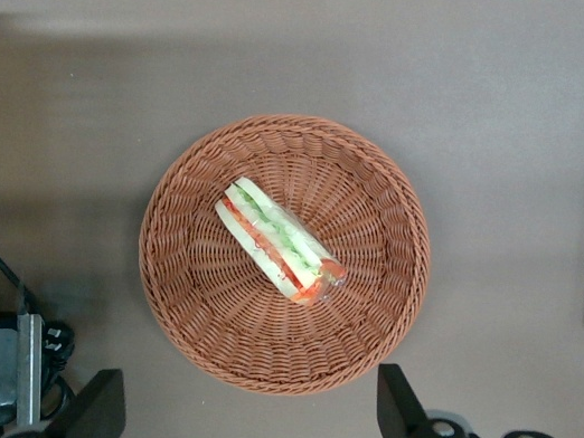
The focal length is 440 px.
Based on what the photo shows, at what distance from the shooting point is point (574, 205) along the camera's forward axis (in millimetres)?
473

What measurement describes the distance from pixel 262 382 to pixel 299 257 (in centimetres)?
16.9

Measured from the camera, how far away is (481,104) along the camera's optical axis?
45.9 cm

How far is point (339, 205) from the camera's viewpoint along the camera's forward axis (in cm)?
46.3

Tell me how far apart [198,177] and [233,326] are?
0.175 meters

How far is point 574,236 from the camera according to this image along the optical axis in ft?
1.570

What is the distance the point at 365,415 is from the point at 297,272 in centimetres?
25.8

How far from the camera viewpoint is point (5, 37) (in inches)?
18.33

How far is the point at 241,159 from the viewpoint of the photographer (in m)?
0.458

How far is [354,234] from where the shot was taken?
0.467m

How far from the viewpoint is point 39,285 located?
19.96 inches

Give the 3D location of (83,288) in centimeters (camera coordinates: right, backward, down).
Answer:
(-23.7, -50.6, 8.0)

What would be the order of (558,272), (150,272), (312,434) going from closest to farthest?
(150,272), (558,272), (312,434)

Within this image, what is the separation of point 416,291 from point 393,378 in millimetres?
322

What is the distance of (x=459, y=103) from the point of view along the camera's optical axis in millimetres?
460

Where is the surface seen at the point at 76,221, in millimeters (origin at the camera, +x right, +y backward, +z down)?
(-238, -494, 3)

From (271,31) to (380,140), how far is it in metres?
0.162

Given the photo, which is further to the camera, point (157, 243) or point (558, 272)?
point (558, 272)

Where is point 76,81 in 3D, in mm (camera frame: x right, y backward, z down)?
(-227, -470, -146)

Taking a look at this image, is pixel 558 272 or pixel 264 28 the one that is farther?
pixel 558 272

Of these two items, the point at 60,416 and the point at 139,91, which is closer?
the point at 60,416

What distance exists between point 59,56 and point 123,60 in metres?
0.066

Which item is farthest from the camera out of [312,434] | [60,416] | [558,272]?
[312,434]
